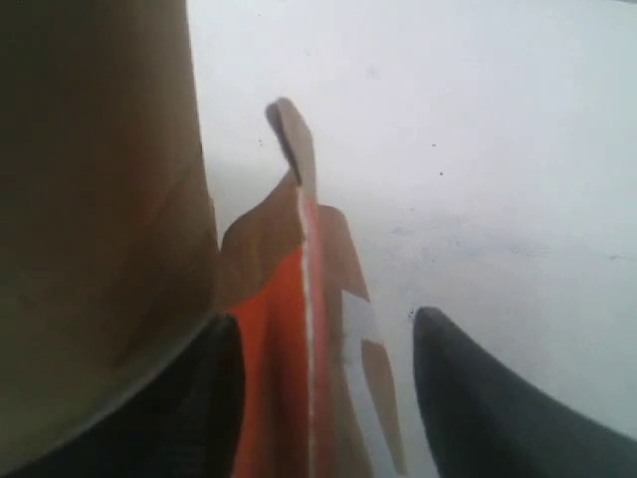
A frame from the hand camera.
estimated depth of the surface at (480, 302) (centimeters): 28.2
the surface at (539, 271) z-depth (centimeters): 29.3
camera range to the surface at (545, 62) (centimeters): 38.8
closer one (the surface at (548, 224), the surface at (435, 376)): surface at (435, 376)
